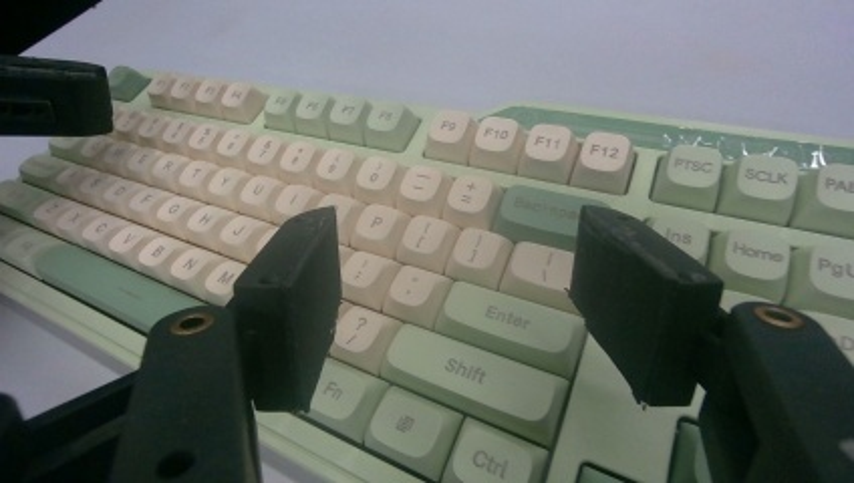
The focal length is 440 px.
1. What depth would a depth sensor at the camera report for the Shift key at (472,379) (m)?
It's roughly 0.117 meters from the lens.
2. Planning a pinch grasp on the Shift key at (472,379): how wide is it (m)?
0.017 meters wide.
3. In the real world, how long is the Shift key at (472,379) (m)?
It comes to about 0.048 meters.
